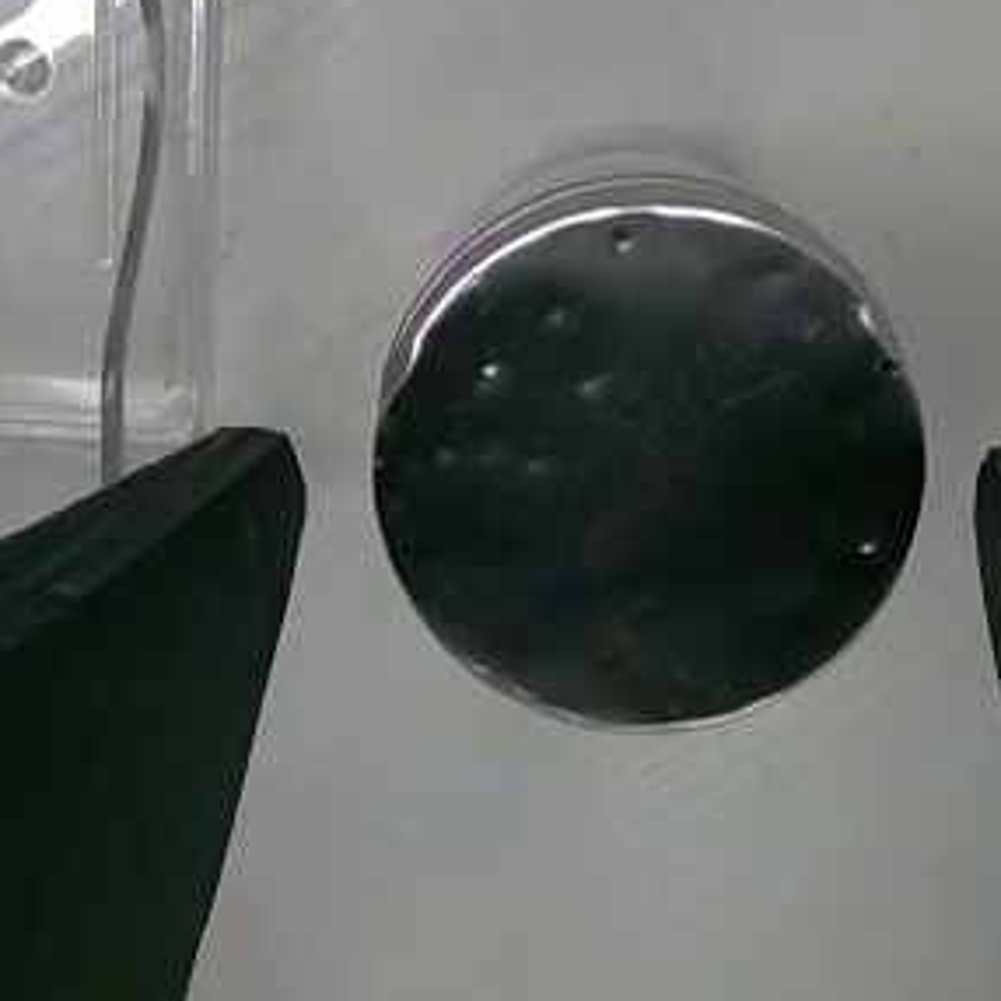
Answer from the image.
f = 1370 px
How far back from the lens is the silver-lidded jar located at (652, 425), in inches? roughly 5.4 in
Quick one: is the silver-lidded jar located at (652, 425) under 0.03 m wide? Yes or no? no
